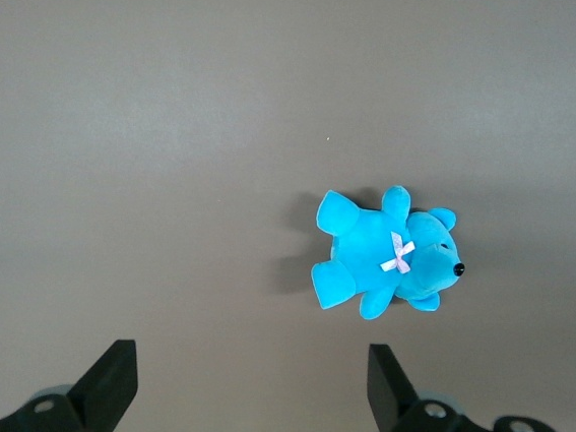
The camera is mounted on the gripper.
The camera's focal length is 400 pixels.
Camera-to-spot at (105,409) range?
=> 11.7 centimetres
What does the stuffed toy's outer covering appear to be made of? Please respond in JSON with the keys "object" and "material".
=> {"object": "stuffed toy", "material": "soft plush fabric"}
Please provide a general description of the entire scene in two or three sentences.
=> A bright blue stuffed bear lies on a plain, greyish-brown surface, casting a soft shadow. Two black gripper fingers extend into view from the lower edge of the image. The rest of the surface is almost entirely empty.
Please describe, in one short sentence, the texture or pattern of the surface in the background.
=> The surface appears smooth and plain, with faint, diffuse reflections of light.
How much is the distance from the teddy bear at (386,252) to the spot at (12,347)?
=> 57.1 centimetres
